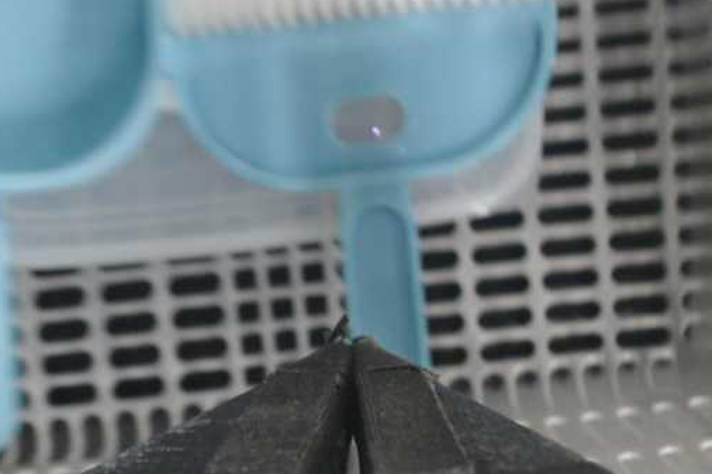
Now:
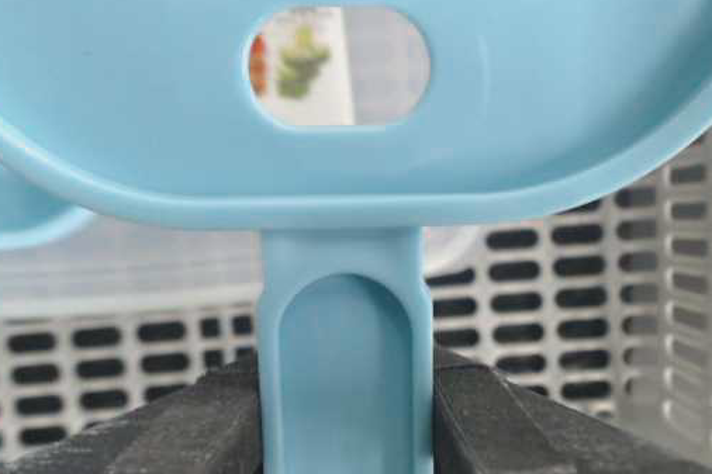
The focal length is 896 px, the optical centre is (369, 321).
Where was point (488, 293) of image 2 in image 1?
[538, 237]
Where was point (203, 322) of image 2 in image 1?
[237, 272]
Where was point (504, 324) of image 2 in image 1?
[555, 269]
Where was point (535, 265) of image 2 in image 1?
[588, 206]
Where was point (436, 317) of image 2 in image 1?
[482, 263]
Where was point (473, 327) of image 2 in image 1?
[522, 273]
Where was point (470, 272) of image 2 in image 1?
[519, 215]
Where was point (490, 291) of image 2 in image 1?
[540, 235]
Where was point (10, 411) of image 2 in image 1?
[38, 370]
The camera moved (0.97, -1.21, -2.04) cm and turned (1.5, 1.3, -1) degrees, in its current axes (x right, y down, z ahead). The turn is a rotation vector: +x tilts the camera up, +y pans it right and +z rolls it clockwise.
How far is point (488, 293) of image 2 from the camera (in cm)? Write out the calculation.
Match in image 1: (538, 237)
Lens distortion: small
With the camera's turn undone = (538, 237) rotated by (-1.5, -1.3, 1) degrees = (518, 264)
Disparity in x = 518 - 488 = 30 px
Pixels from centre = 518 - 369 = 149 px
Depth = (focal length · move right - pixels from centre · move ahead) / disparity = (896 · 0.97 - 149 · (-2.04)) / 30 = (869.12 - (-303.96)) / 30 = 1173.08 / 30 = 39.1 cm
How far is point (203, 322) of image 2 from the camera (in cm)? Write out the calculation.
Match in image 1: (237, 272)
Lens distortion: small
With the camera's turn undone = (237, 272) rotated by (-1.5, -1.3, 1) degrees = (217, 293)
Disparity in y = 293 - 322 = -29 px
Pixels from centre = 293 - 321 = -28 px
Depth = (focal length · move down - pixels from centre · move ahead) / disparity = (896 · (-1.21) - (-28) · (-2.04)) / (-29) = (-1084.16 - 57.12) / (-29) = -1141.28 / (-29) = 39.4 cm
